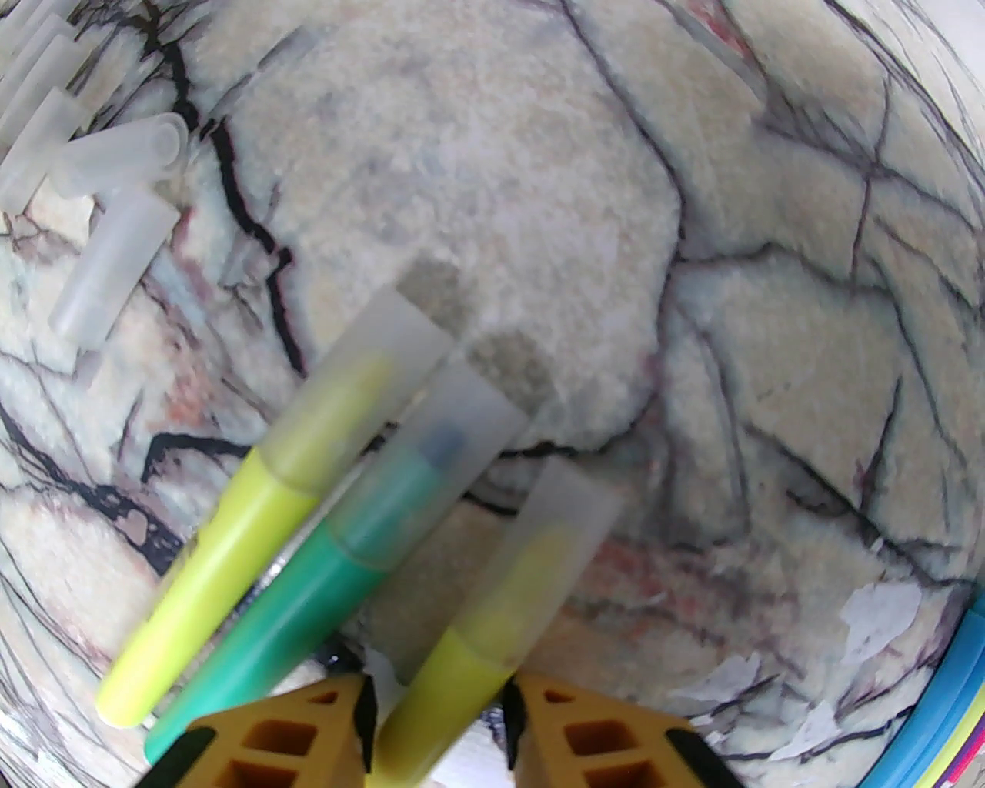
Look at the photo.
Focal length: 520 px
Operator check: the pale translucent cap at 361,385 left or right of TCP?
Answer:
left
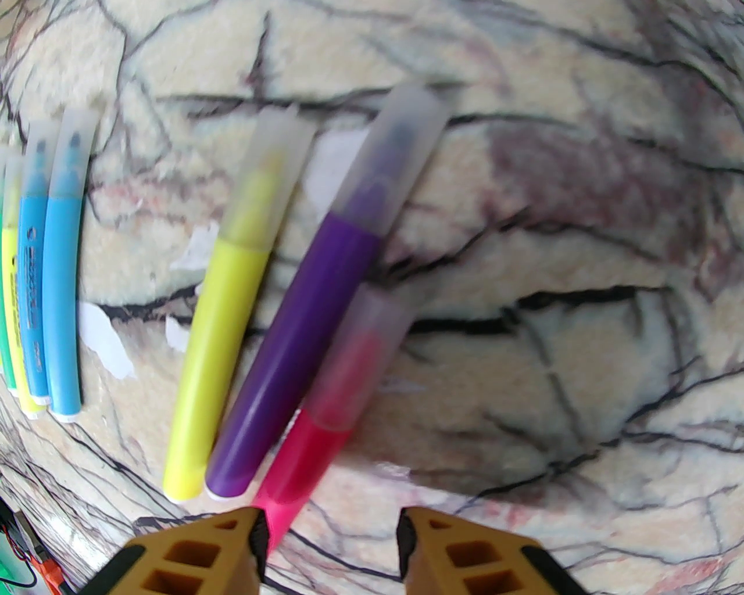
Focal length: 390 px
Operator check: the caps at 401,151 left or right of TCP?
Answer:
right
